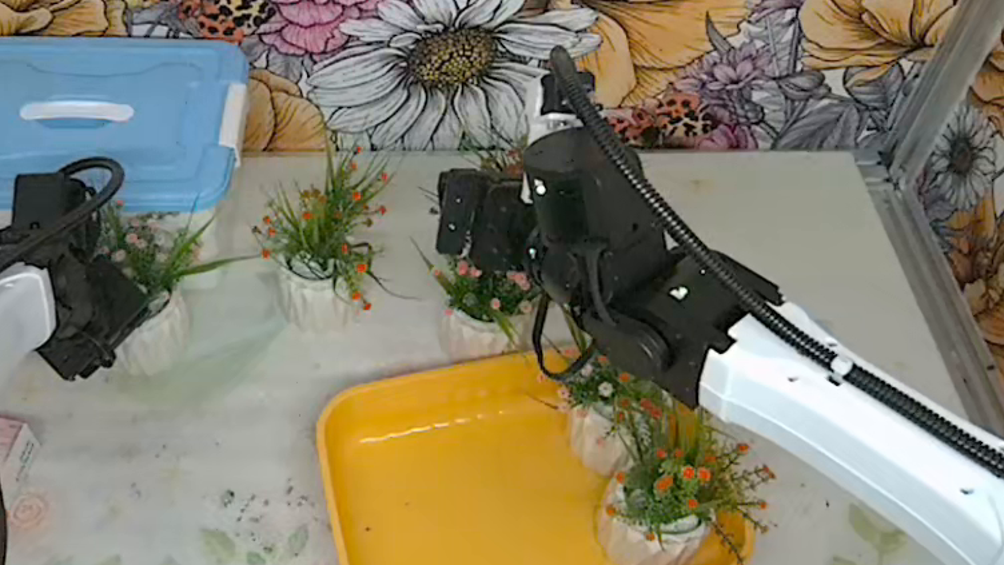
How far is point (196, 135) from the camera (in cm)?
101.5
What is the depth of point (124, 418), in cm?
101.2
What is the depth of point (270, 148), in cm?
127.9
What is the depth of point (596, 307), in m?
0.59
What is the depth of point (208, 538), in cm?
92.9
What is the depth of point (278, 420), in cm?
101.2
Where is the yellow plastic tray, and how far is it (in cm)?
(461, 505), 94.7 cm
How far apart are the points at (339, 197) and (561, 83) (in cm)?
35.2
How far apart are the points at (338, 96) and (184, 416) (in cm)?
43.1
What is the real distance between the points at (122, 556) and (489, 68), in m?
0.67
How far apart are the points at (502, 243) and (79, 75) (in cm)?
56.2
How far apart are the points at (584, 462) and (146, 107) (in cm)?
56.2
